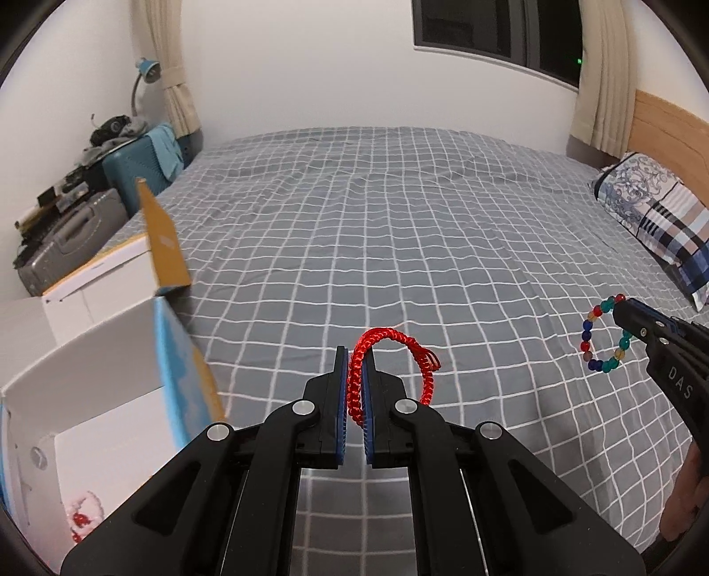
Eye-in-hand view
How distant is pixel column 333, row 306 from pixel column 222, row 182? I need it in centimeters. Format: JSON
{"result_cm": 69.8}
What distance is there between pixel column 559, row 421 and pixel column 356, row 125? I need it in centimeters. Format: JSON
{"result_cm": 113.2}
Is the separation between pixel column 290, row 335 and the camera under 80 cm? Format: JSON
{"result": true}
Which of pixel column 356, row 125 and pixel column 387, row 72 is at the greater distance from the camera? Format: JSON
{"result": "pixel column 356, row 125"}
